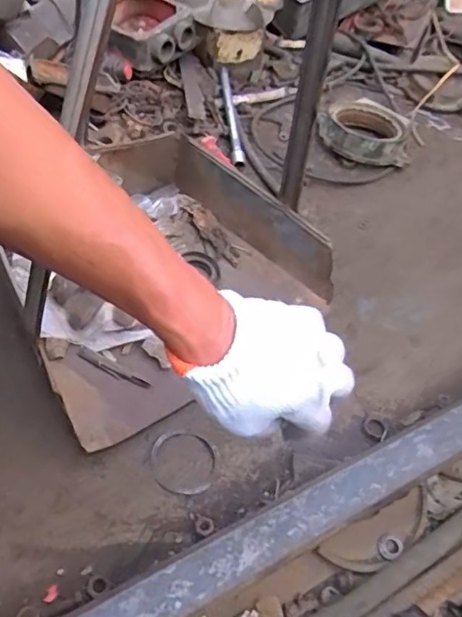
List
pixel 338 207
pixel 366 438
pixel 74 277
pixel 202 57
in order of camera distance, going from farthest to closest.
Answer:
pixel 202 57
pixel 338 207
pixel 366 438
pixel 74 277

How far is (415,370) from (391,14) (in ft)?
2.861

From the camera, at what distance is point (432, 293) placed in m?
0.755

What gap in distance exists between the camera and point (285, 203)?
27.37 inches

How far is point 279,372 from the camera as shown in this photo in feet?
1.219

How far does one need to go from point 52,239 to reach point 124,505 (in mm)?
294

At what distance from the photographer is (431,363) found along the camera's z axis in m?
0.686

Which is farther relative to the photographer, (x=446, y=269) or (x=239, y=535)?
(x=446, y=269)

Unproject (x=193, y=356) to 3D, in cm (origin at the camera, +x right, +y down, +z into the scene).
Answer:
(-2.4, 3.1, 35.3)

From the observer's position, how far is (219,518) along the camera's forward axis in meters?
0.520

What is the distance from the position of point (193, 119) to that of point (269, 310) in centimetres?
59.9

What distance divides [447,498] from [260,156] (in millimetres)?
574

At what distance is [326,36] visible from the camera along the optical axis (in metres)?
0.517

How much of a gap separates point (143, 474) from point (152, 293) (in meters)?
0.265

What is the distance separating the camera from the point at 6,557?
471 mm

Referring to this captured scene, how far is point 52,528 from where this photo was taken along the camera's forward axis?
0.493m

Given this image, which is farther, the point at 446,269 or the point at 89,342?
the point at 446,269

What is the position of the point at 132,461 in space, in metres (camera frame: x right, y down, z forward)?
(-0.099, 0.153, 0.542)

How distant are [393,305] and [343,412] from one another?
188mm

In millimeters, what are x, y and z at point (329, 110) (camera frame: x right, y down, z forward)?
(164, -330, 921)

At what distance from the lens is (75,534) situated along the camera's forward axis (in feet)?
1.617

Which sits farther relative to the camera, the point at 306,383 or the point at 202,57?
the point at 202,57

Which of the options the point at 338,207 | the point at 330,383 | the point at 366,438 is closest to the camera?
the point at 330,383
